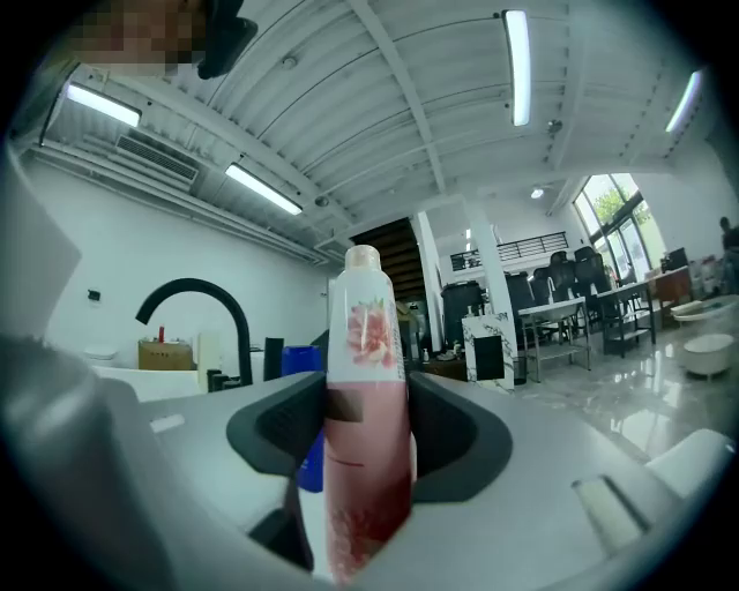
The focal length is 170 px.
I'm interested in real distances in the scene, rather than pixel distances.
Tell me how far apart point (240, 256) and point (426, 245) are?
343.2cm

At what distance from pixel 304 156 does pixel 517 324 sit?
3.557m

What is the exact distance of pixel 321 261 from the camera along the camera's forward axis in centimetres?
430.0

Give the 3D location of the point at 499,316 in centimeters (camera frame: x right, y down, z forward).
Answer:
(126.4, 25.8, 147.3)

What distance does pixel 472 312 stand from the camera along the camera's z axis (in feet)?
6.407

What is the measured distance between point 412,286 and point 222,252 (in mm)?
4072

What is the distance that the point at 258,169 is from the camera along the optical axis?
1853mm

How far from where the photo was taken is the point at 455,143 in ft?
5.633

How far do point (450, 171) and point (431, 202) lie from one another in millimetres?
576

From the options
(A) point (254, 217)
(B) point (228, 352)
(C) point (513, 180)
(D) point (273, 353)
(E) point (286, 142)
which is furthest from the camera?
(A) point (254, 217)

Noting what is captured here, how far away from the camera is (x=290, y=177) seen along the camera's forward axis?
1.967 metres

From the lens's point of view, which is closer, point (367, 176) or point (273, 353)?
point (273, 353)

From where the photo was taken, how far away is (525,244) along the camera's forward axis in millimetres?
6094

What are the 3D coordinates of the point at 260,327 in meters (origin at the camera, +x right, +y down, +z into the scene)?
(-2.071, 0.690, 2.929)

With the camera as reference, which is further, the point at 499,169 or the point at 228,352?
the point at 228,352

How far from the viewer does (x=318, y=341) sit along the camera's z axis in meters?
1.516

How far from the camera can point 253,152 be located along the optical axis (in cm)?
148.4
